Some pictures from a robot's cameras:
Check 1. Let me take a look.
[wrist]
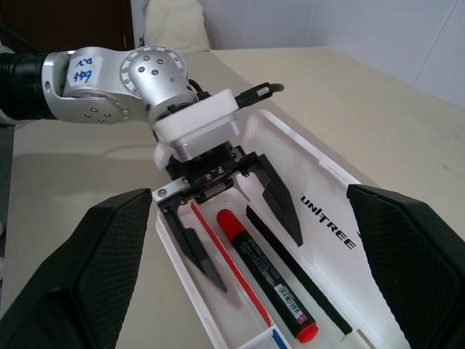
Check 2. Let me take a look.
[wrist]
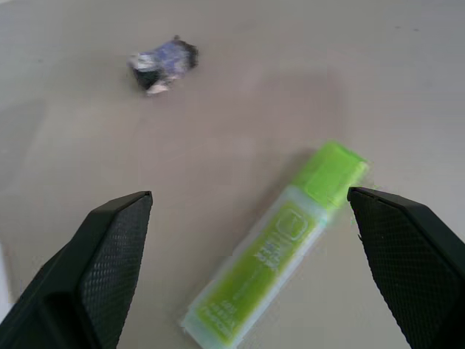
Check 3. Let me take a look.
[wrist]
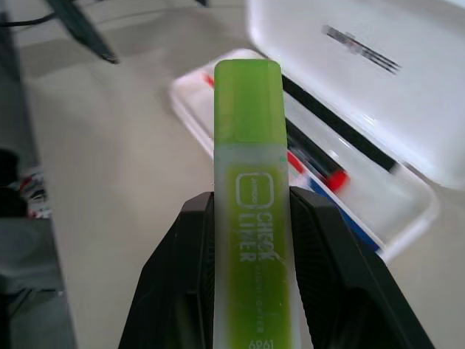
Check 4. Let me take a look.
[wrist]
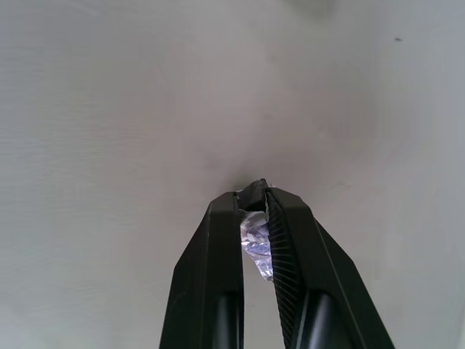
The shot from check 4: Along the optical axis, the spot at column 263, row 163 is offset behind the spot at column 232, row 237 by 4 cm.
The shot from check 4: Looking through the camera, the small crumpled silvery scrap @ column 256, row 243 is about 10 cm away.
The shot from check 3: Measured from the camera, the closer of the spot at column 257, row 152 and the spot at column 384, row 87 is the spot at column 257, row 152.
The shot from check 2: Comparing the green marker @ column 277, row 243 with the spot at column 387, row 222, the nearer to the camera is the spot at column 387, row 222.
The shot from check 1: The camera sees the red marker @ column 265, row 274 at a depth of 25 cm.
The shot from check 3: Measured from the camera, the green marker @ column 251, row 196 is 9 cm away.
